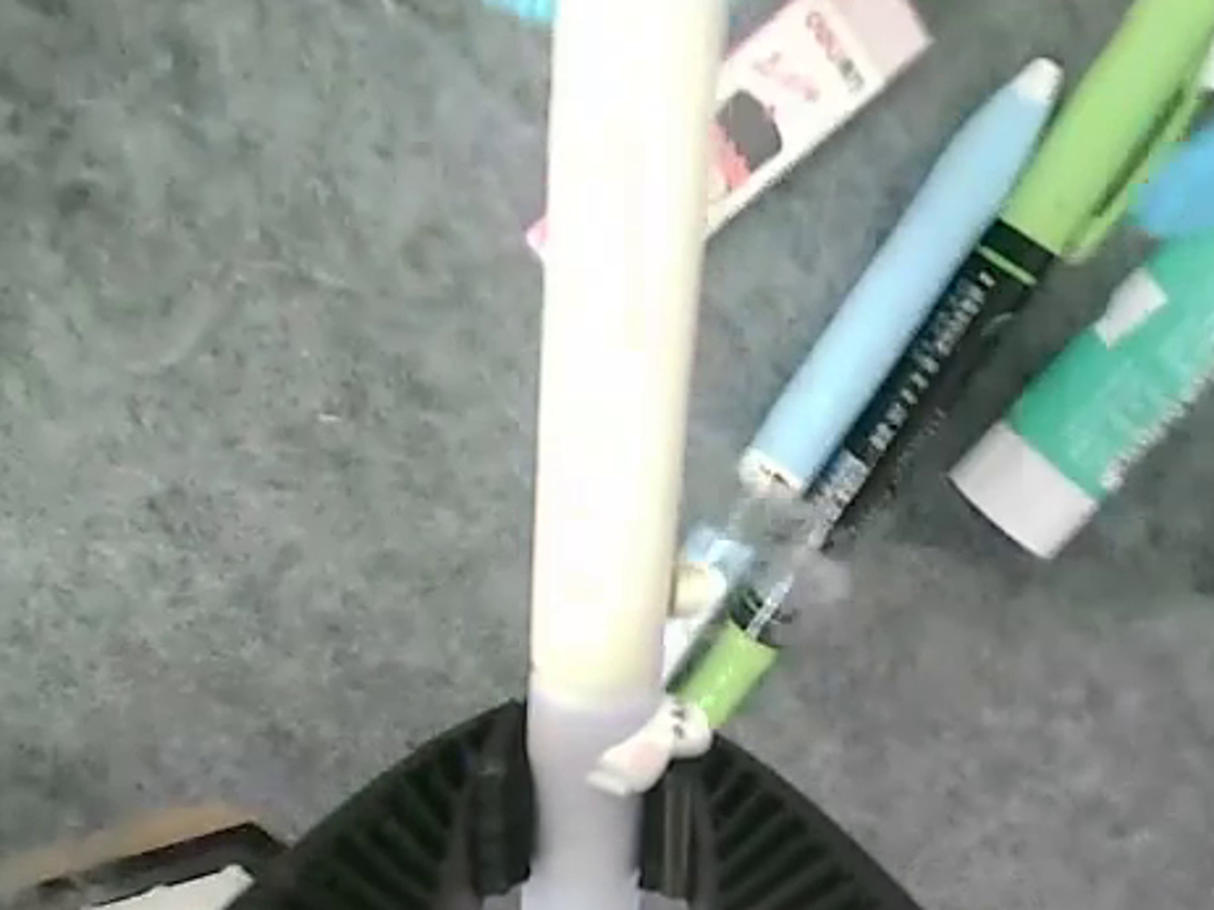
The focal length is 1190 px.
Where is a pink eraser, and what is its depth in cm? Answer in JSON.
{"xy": [801, 69], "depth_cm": 15.9}
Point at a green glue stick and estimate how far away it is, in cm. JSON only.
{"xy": [1118, 392], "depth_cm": 17.6}
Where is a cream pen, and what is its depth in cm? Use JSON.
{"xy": [625, 326], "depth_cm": 10.4}
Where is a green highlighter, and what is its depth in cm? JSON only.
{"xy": [1052, 169], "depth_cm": 17.1}
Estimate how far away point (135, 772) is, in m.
0.217
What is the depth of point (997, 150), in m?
0.169
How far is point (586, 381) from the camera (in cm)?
10.7
